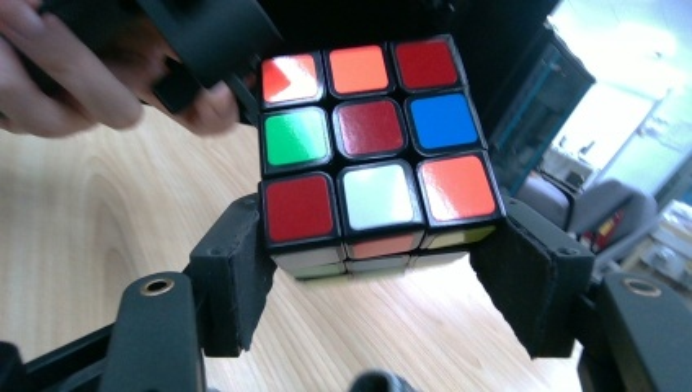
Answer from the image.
Q1. From the camera, how far is point (175, 77)?
A1. 174mm.

Q2. From the camera, how far is point (177, 139)?
A2. 387mm.

Q3. From the camera, how far is point (638, 368)?
A3. 48mm.

Q4. From the camera, how far is point (555, 108)?
A4. 1534mm.

Q5. From the camera, how far is point (90, 216)?
A5. 236mm.

